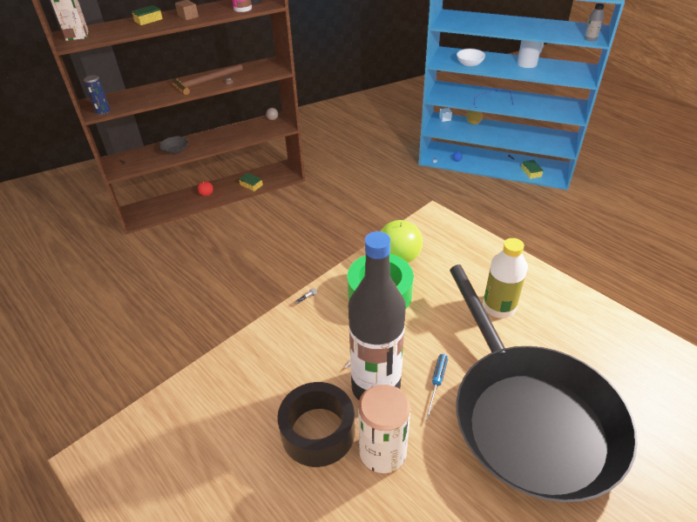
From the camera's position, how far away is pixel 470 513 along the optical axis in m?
0.723

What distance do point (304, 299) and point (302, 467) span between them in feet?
1.022

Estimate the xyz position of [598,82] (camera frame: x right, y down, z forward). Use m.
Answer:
(0.979, -0.702, 2.197)

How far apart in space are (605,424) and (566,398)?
62mm

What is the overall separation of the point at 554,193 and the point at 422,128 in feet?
2.201

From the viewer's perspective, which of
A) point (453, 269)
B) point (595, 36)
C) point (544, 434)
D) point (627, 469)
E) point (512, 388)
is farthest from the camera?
point (595, 36)

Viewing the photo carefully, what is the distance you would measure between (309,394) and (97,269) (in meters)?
1.744

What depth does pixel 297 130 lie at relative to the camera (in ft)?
8.106

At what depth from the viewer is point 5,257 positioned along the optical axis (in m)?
2.328

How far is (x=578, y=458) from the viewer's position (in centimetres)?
76.9

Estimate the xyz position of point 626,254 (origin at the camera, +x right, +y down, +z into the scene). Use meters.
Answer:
(1.112, -0.026, 2.239)

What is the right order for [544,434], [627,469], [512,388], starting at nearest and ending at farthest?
1. [627,469]
2. [544,434]
3. [512,388]

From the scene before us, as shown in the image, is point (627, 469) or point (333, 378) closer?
point (627, 469)

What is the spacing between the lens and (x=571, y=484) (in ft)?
2.438

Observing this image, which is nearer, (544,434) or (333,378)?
(544,434)

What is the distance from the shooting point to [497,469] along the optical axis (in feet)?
2.495

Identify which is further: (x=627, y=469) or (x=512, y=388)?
(x=512, y=388)

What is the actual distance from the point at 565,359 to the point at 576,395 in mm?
55

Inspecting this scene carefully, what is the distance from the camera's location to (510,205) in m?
2.484

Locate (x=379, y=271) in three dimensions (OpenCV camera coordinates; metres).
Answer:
(0.037, 0.013, 0.676)

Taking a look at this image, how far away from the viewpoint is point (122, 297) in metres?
2.144

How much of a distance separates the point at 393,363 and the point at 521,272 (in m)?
0.272

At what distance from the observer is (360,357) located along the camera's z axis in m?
0.768
